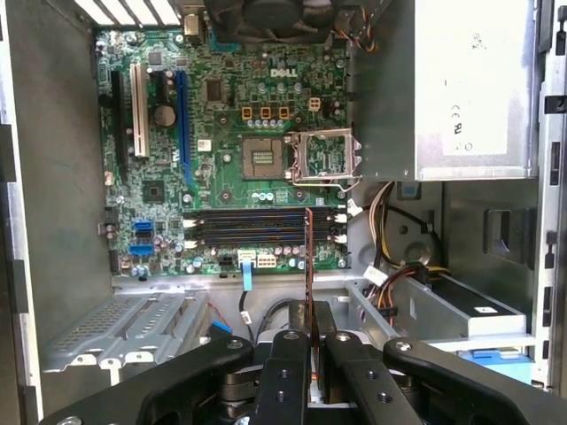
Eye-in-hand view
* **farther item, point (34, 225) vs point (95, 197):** point (95, 197)
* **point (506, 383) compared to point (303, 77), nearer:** point (506, 383)
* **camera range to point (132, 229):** 35.1 centimetres
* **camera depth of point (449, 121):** 21.8 centimetres
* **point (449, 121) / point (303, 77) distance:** 17.4 centimetres
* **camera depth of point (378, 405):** 7.6 centimetres
